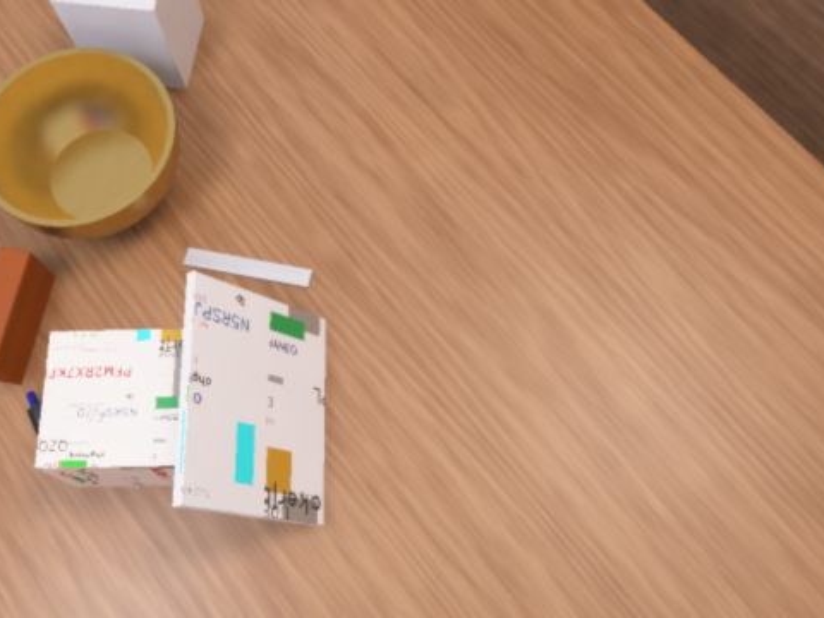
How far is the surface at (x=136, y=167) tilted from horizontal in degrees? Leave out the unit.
0
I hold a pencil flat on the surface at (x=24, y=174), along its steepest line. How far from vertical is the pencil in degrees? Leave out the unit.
39
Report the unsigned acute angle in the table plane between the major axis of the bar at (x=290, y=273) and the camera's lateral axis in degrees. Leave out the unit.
11
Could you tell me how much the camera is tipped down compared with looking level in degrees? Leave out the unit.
70
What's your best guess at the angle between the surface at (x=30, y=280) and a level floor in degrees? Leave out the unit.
89
